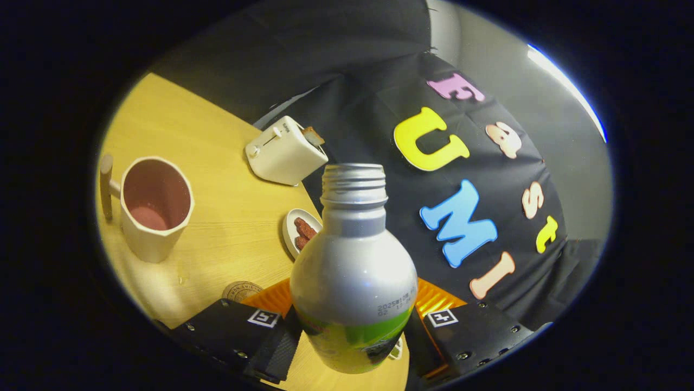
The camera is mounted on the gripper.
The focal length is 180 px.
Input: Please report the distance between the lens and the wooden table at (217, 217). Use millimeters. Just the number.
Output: 214
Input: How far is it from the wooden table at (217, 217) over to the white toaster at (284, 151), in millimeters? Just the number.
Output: 238
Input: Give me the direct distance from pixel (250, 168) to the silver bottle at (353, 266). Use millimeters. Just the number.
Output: 433
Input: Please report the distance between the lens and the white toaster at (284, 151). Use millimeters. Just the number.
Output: 379
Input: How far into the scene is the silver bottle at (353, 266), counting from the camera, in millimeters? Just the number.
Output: 69
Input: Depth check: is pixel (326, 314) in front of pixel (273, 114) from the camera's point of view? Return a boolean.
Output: true
